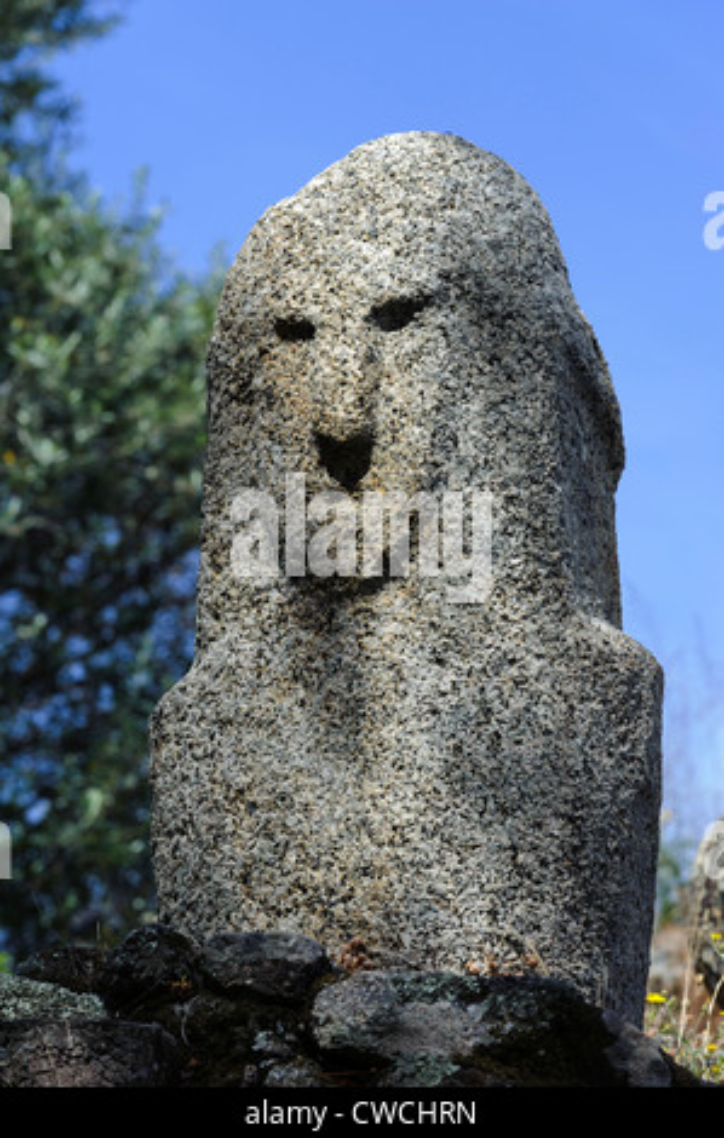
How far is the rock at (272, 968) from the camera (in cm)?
294.9
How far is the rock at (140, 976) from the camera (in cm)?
300.4
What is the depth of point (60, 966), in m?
3.307
